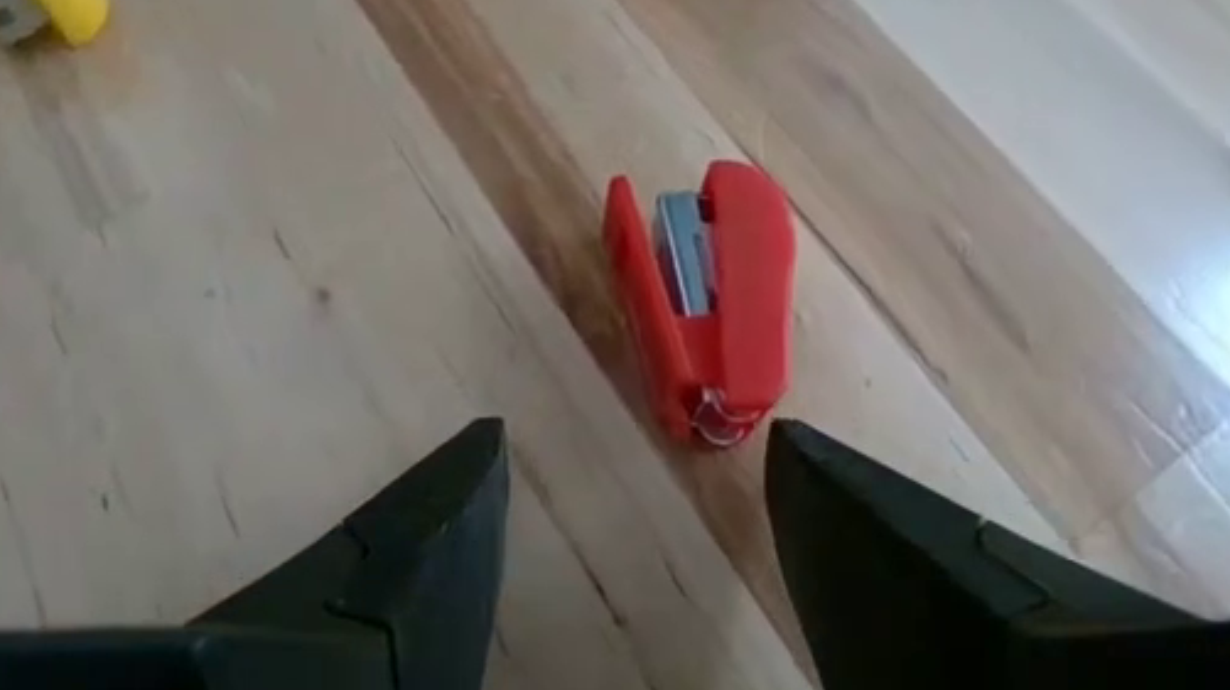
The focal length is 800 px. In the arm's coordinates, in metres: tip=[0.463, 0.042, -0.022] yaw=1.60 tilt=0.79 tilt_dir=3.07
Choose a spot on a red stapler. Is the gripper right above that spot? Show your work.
Red stapler: pixel (703, 293)
Spot straight below the gripper: (639, 465)
Gap right in the image ≈ 0.007 m
Gap up in the image ≈ 0.020 m
Image right, in the arm's axes = (cos(yaw), sin(yaw)) = (cos(1.60), sin(1.60)) = (-0.029, 1.000)
Image up, in the arm's axes = (-sin(yaw), cos(yaw)) = (-1.000, -0.029)
Move = gap right × image right + gap up × image up = 0.007 × (-0.029, 1.000) + 0.020 × (-1.000, -0.029) = (-0.020, 0.006) m
Target = tip + move = (0.463, 0.042) + (-0.020, 0.006) = (0.443, 0.048) m
Distance to move = √((-0.020)² + 0.006²) = 0.021 m
Lined up (within 0.02 m)? 0.021 ≥ 0.02, so no
